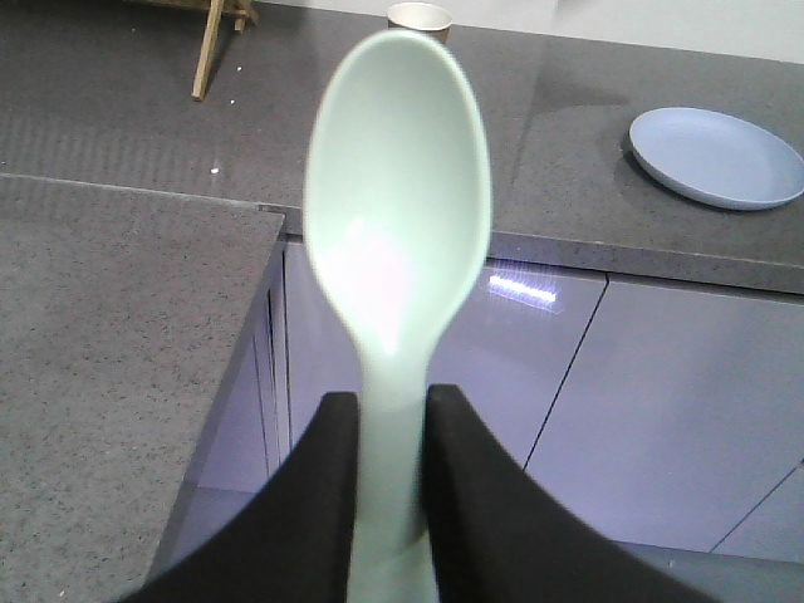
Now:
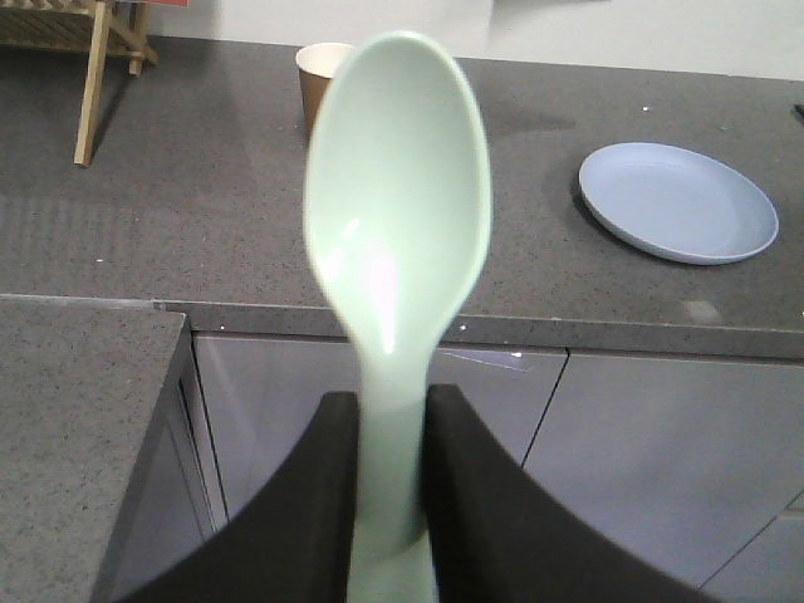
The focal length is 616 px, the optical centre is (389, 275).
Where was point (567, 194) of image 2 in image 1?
[617, 147]
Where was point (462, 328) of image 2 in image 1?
[515, 246]
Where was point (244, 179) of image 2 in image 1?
hidden
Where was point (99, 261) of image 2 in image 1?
[214, 172]
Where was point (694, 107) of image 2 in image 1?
[743, 85]
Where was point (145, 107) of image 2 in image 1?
[247, 58]
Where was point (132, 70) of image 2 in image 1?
[237, 27]
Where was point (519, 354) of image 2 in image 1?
[562, 278]
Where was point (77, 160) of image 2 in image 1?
[195, 93]
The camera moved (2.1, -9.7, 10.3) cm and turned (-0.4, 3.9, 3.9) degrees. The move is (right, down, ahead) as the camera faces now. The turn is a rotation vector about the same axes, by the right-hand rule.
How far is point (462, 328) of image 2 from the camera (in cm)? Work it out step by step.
Match in image 1: (515, 246)
Lens distortion: small
Without the rotation = (515, 246) rotated by (0.4, -3.9, -3.9) degrees = (470, 235)
Shift in y = 235 − 328 = -93 px
Pixels from centre = 235 − 275 = -40 px
Depth = (focal length × move down − pixels from centre × move ahead) ÷ shift = (616 × (-9.7) − (-40) × 10.3) ÷ (-93) = (-5975.2 − (-412)) ÷ (-93) = -5563.2 ÷ (-93) = 59.8 cm
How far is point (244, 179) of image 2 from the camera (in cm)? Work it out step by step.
Match in image 1: hidden, so can't triangulate
Depth ≈ 71.8 cm
